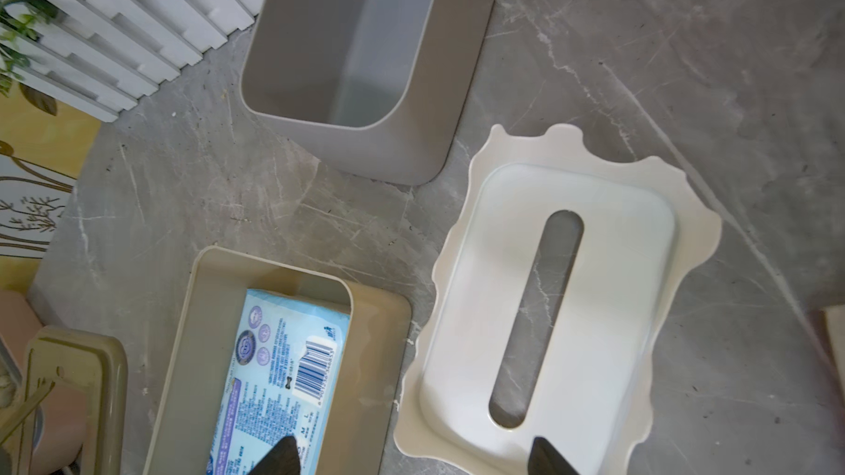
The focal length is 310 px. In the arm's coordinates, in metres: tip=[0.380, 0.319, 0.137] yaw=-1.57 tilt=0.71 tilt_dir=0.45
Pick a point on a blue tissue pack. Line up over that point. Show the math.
Blue tissue pack: pixel (291, 333)
Spot straight below the gripper: (474, 384)
Gap right in the image: about -0.115 m
Gap up in the image: about 0.031 m
Image right, in the arm's axes = (cos(yaw), sin(yaw)) = (cos(-1.57), sin(-1.57)) = (0.001, -1.000)
Image up, in the arm's axes = (-sin(yaw), cos(yaw)) = (1.000, 0.001)
Move = gap right * image right + gap up * image up = -0.115 * (0.001, -1.000) + 0.031 * (1.000, 0.001) = (0.031, 0.115) m
Target = tip + move = (0.380, 0.319) + (0.031, 0.115) = (0.411, 0.434) m
Distance to move = sqrt(0.031^2 + 0.115^2) = 0.119 m
Lined up before the move (within 0.02 m)? 0.119 >= 0.02, so no
